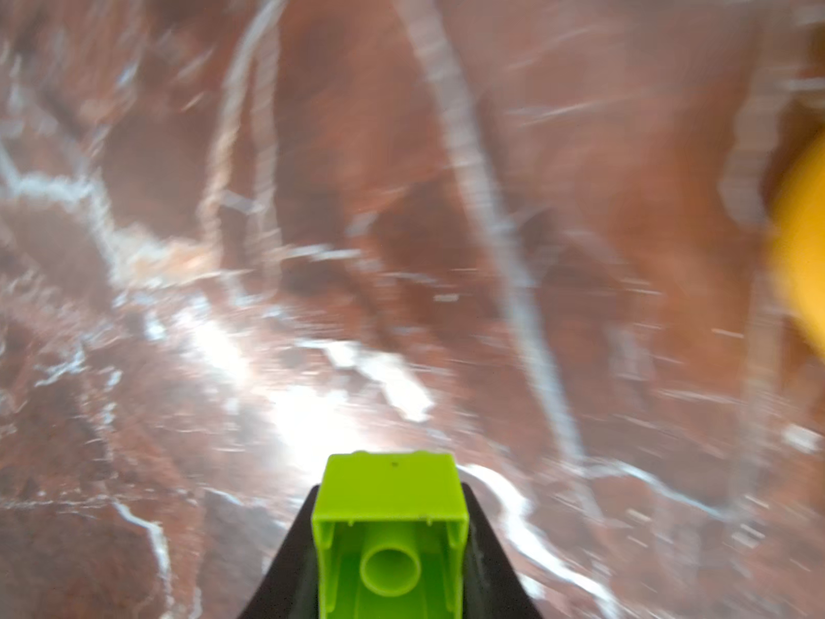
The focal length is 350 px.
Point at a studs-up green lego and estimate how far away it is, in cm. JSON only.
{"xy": [391, 514], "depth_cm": 7.0}
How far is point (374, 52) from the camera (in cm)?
11.0
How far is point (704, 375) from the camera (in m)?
0.14
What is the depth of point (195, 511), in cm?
13.9
